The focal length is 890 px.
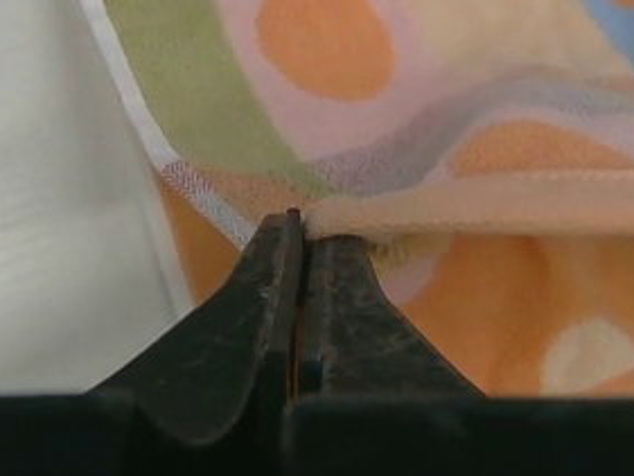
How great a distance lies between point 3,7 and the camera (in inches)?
10.04

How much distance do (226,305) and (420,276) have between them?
17.5 centimetres

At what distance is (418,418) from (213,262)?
231 mm

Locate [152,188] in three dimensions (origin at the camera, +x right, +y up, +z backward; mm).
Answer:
(-49, 15, -264)

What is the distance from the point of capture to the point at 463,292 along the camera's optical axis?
11.06 inches

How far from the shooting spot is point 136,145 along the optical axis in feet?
0.864

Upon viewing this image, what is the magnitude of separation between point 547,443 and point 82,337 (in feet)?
0.779

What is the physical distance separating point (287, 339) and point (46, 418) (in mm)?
60

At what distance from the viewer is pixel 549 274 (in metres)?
0.289

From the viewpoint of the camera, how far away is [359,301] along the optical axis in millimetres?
104

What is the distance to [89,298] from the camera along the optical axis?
25.9 cm

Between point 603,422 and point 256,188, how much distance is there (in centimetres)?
23.1

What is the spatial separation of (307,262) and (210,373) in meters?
0.039

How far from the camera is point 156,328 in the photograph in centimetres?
26.3

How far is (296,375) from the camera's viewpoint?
3.37 inches

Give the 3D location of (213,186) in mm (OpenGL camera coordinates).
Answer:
(-30, 16, -261)

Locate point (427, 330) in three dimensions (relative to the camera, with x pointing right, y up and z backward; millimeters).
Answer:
(34, -28, -274)

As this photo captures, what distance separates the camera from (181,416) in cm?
7.3
